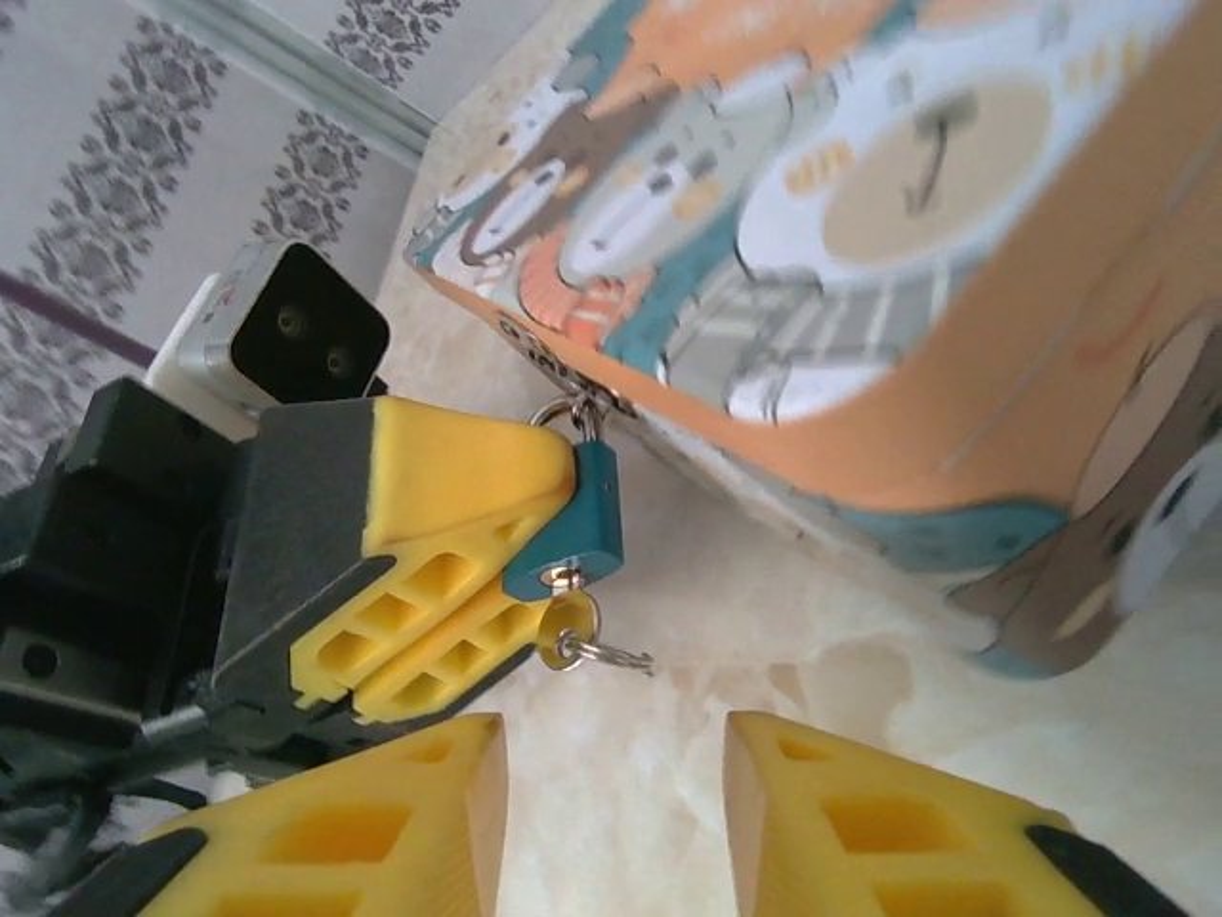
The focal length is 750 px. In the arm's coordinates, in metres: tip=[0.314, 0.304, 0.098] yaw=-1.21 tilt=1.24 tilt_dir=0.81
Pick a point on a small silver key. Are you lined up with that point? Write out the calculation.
Small silver key: pixel (566, 629)
Going straight down, the gripper lands at: (990, 809)
Error right in the image: about -0.031 m
Error up in the image: about 0.028 m
Image right, in the arm's axes = (cos(yaw), sin(yaw)) = (cos(-1.21), sin(-1.21)) = (0.353, -0.936)
Image up, in the arm's axes = (-sin(yaw), cos(yaw)) = (0.936, 0.353)
Move = error right * image right + error up * image up = -0.031 * (0.353, -0.936) + 0.028 * (0.936, 0.353) = (0.015, 0.039) m
Target = tip + move = (0.314, 0.304) + (0.015, 0.039) = (0.329, 0.343) m
Distance to move = sqrt(0.015^2 + 0.039^2) = 0.042 m
Lined up (within 0.02 m)? 0.042 >= 0.02, so no
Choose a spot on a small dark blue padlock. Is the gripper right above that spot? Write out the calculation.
Small dark blue padlock: pixel (592, 509)
Going straight down, the gripper lands at: (990, 809)
Error right in the image: about -0.020 m
Error up in the image: about 0.047 m
Image right, in the arm's axes = (cos(yaw), sin(yaw)) = (cos(-1.21), sin(-1.21)) = (0.353, -0.936)
Image up, in the arm's axes = (-sin(yaw), cos(yaw)) = (0.936, 0.353)
Move = error right * image right + error up * image up = -0.020 * (0.353, -0.936) + 0.047 * (0.936, 0.353) = (0.037, 0.035) m
Target = tip + move = (0.314, 0.304) + (0.037, 0.035) = (0.351, 0.339) m
Distance to move = sqrt(0.037^2 + 0.035^2) = 0.051 m
Lined up (within 0.02 m)? 0.051 >= 0.02, so no
